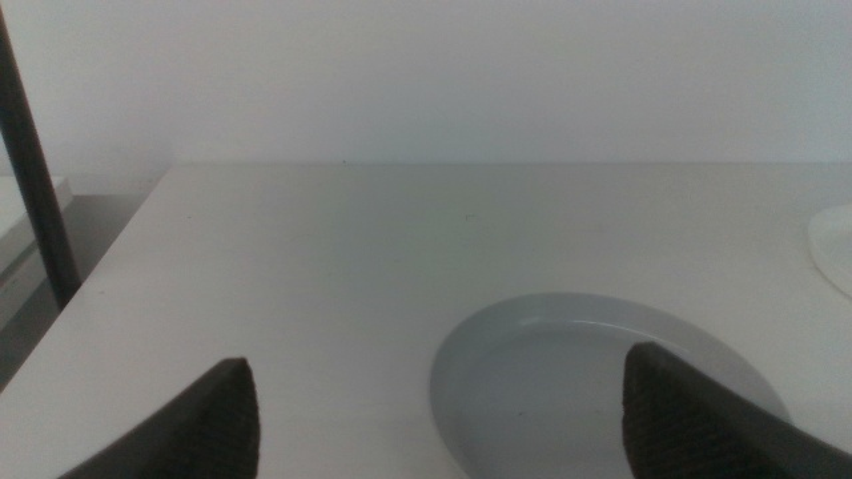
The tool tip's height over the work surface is 0.16m.
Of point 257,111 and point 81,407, point 81,407 is lower.
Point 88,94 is 0.07m above the work surface.
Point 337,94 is 0.07m above the work surface.
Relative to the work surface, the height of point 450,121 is 0.05m.
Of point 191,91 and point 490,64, point 490,64 is higher.
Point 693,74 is 0.10m above the work surface.
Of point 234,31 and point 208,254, point 234,31 is higher.
